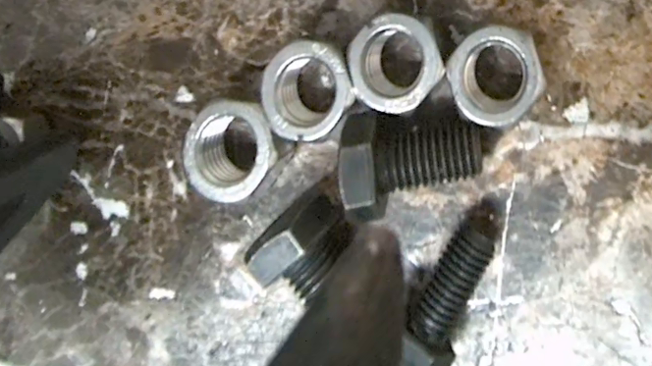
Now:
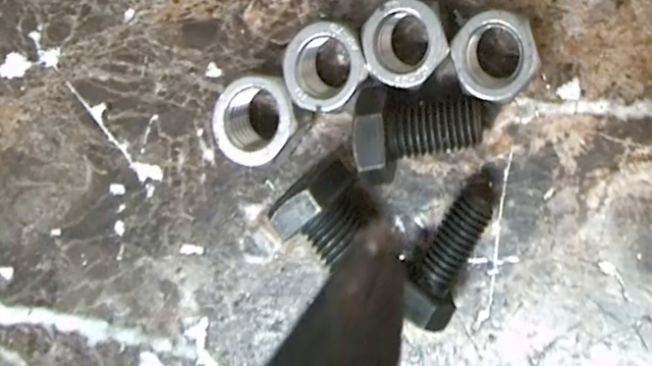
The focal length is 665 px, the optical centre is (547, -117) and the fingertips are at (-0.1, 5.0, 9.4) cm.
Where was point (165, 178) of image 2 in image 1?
[132, 215]
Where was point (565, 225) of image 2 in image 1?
[574, 260]
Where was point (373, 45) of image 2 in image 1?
[361, 66]
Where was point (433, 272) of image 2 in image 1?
[430, 317]
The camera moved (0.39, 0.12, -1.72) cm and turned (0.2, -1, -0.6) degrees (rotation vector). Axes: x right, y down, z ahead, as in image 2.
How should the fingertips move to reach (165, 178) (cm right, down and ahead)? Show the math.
Match in image 1: (132, 215)
Lens distortion: small
Without the rotation = (132, 215) rotated by (-0.2, 1, 0.6) degrees = (144, 210)
Shift in y = 210 - 178 = 32 px
Pixels from centre = 210 - (-117) = 327 px
Depth = (focal length * move down - pixels from centre * move ahead) / shift = (665 * 0.12 - 327 * (-1.72)) / 32 = (79.8 - (-562.44)) / 32 = 642.24 / 32 = 20.1 cm
Right of the camera ≈ -11.6 cm
Down from the camera ≈ 8.4 cm
From the fingertips = (right, down, depth) - fingertips = (-11.6, 8.4, 20.1) - (-0.1, 5.0, 9.4) = (-11.5, 3.4, 10.7) cm
Is that point where the fingertips would close? no
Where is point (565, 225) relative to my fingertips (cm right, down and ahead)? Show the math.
Match in image 1: (574, 260)
Lens distortion: small
Without the rotation = (574, 260) rotated by (-0.2, 1, 0.6) degrees = (582, 264)
Shift in y = 264 - 225 = 39 px
Pixels from centre = 264 - (-117) = 381 px
Depth = (focal length * move down - pixels from centre * move ahead) / shift = (665 * 0.12 - 381 * (-1.72)) / 39 = (79.8 - (-655.32)) / 39 = 735.12 / 39 = 18.8 cm
Right of the camera ≈ 0.5 cm
Down from the camera ≈ 9.1 cm
From the fingertips = (right, down, depth) - fingertips = (0.5, 9.1, 18.8) - (-0.1, 5.0, 9.4) = (0.6, 4.1, 9.4) cm
Is that point where the fingertips would close? no
